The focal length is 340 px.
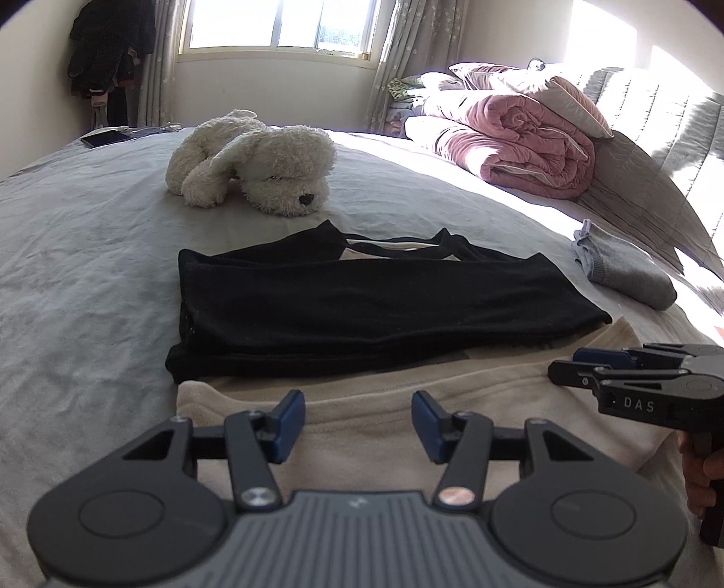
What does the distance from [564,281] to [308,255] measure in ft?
0.926

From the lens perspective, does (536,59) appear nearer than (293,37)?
Yes

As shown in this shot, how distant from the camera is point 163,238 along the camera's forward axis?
11.88 inches

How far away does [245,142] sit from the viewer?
0.345m

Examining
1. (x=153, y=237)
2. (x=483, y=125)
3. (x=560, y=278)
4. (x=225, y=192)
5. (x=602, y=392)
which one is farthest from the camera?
(x=483, y=125)

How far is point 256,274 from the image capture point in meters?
0.239

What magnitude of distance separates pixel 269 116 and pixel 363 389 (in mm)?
2421

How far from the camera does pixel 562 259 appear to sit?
457 millimetres

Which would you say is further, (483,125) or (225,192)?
(483,125)

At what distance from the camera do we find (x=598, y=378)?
0.169 metres

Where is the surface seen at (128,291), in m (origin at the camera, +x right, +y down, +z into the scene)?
(-0.182, -0.022, 0.225)

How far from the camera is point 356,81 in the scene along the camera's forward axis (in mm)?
1966

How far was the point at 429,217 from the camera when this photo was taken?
18.75 inches

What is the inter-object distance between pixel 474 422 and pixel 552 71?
1.802 metres

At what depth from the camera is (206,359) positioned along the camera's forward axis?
16.7 centimetres

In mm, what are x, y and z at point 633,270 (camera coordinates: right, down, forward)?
(426, -74, 388)

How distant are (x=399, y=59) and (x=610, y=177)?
5.509 feet
